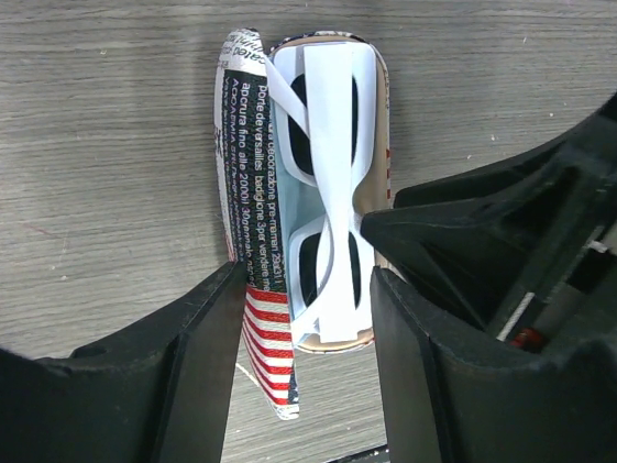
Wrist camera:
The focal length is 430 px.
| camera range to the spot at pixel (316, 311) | 204 millimetres |
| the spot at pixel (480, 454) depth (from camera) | 61 millimetres |
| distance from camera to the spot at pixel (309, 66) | 172 millimetres |
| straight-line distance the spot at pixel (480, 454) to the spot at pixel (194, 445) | 56 millimetres |
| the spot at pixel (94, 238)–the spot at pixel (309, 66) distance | 123 millimetres |
